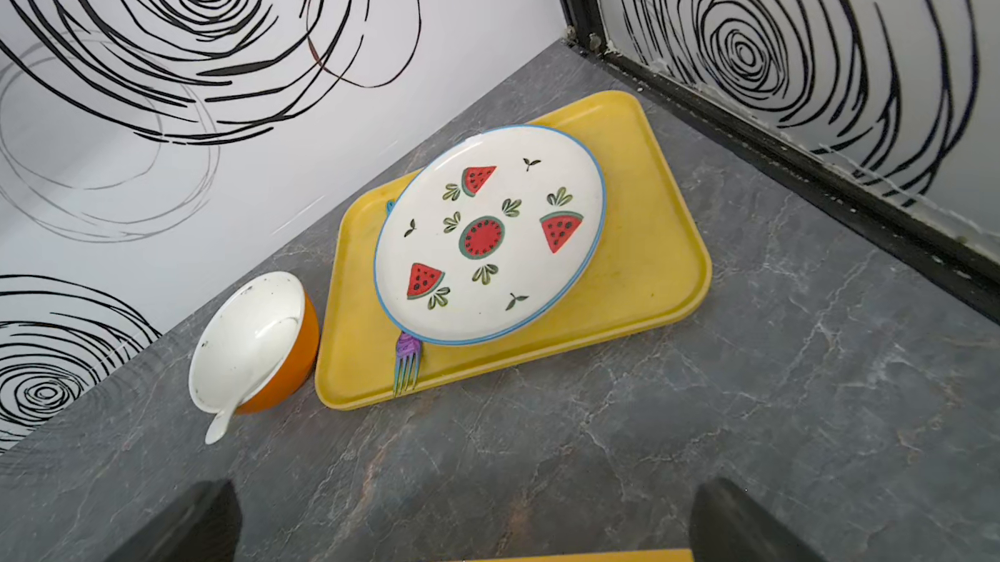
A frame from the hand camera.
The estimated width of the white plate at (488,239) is 20 centimeters.
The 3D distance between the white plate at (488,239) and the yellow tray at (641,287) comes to 13 centimeters.
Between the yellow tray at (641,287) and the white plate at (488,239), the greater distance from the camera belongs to the white plate.
